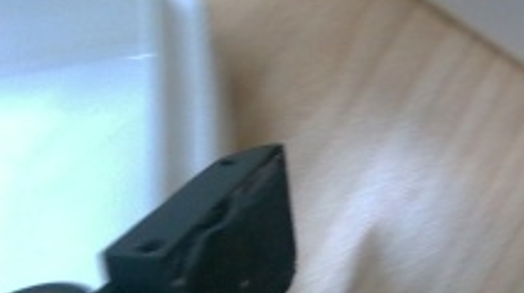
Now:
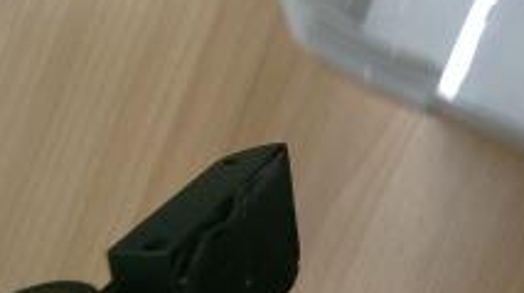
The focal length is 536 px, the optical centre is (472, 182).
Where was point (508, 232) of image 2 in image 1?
[234, 63]
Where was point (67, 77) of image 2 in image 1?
out of view
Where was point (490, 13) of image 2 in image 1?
out of view
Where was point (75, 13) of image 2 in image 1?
out of view
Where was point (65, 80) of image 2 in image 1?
out of view
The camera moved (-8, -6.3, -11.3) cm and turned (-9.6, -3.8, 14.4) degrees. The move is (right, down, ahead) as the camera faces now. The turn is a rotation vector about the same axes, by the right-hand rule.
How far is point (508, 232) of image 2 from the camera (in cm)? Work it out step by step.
Match in image 1: (234, 63)
Lens distortion: small
Without the rotation = (234, 63) rotated by (9.6, 3.8, -14.4) degrees = (233, 31)
Parallax in x = 233 - 508 = -275 px
Pixels from centre = 233 - 472 = -239 px
Depth = (focal length × move right - pixels from centre × move ahead) / parallax = (536 × (-8) - (-239) × (-11.3)) / (-275) = (-4288 - 2700.7) / (-275) = -6988.7 / (-275) = 25.4 cm
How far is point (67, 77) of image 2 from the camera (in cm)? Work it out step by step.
Match in image 1: out of view, so can't triangulate
Depth ≈ 29.1 cm
